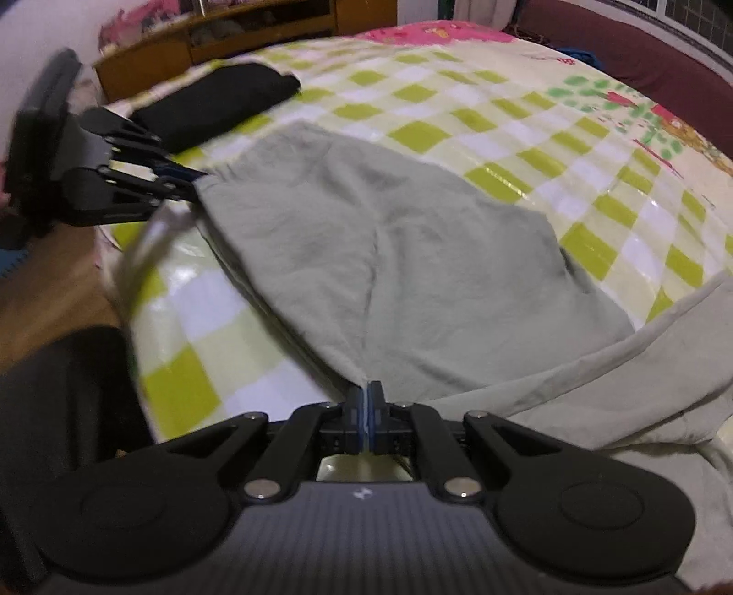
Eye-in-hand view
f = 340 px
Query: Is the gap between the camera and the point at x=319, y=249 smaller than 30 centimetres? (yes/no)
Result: yes
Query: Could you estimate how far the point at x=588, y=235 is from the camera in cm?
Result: Estimated at 26.4 centimetres.
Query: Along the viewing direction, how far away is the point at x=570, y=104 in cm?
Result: About 47.3 centimetres.
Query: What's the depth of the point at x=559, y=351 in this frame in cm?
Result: That's 19.9 centimetres.
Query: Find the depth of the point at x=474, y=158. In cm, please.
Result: 32.2 centimetres.
